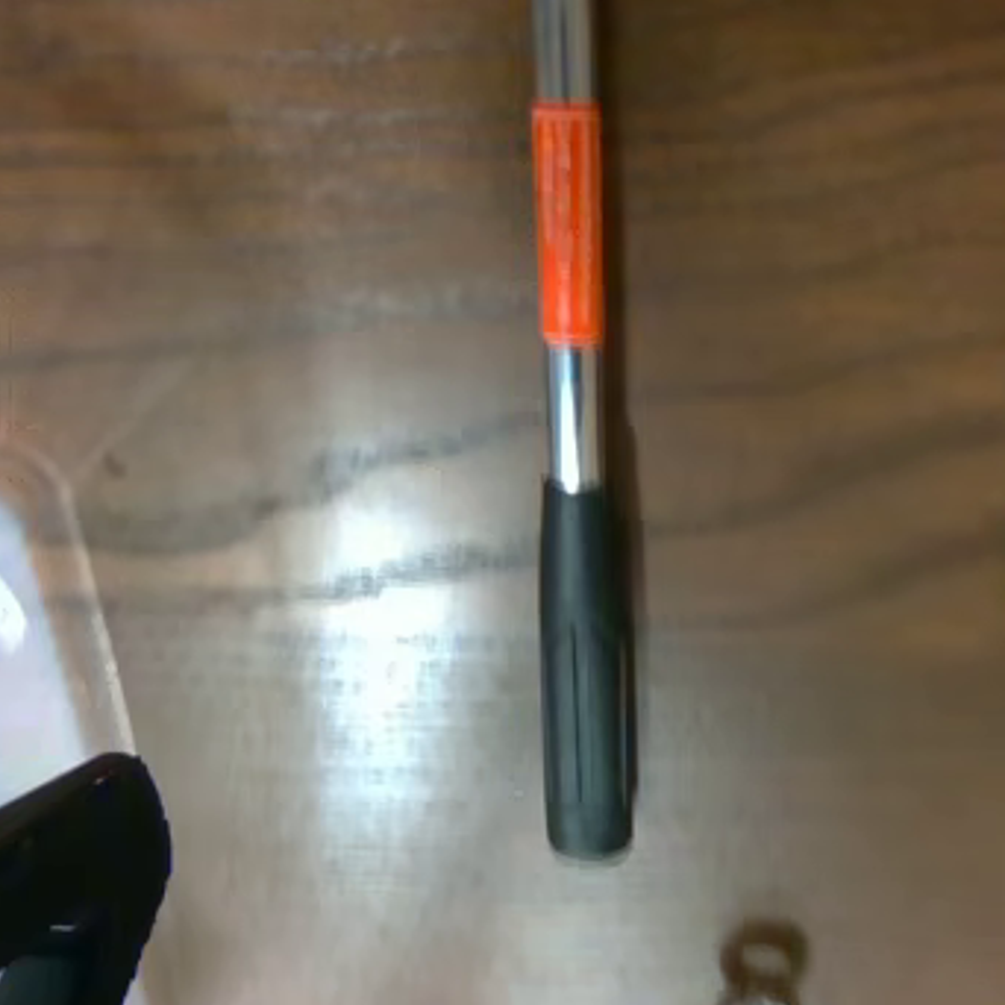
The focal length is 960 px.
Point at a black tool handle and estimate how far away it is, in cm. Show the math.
Location: (580, 589)
Edge pixels: (542, 671), (630, 671)
Apparent size = 630 - 542 = 88 px
Actual size ≈ 1.6 cm
Depth = focal length · actual size / apparent size = 960 · 1.6 / 88 = 17.5 cm
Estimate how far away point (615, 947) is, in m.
0.210
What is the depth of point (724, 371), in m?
0.159
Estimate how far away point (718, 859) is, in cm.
19.9
